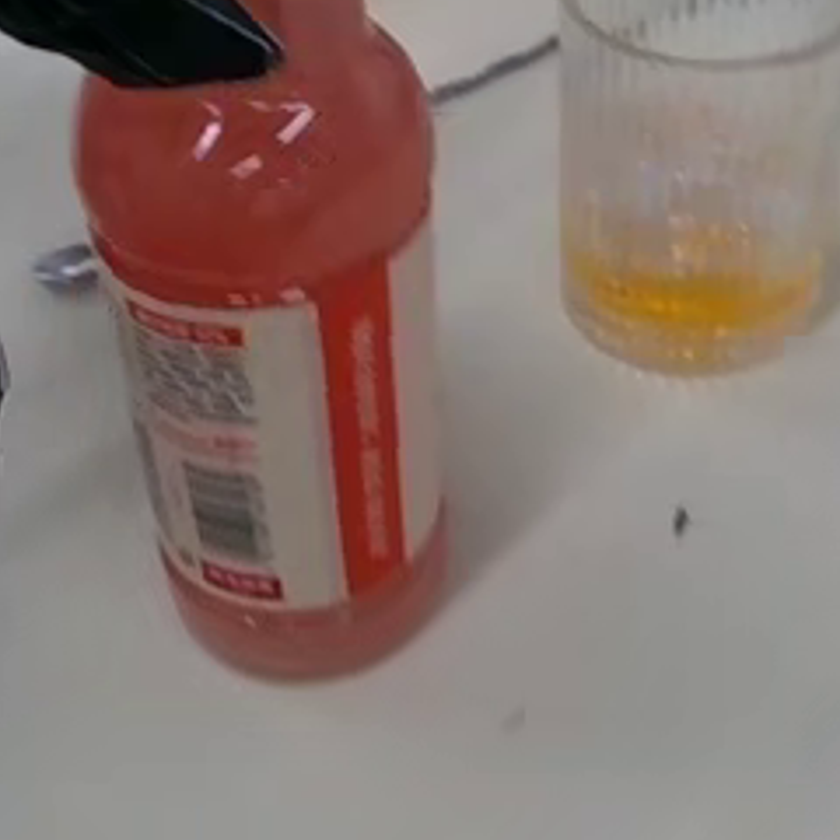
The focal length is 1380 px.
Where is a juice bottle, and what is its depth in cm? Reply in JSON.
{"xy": [253, 208], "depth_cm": 21.3}
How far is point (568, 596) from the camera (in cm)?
29.7
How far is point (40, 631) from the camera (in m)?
0.298
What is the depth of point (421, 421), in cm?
26.2
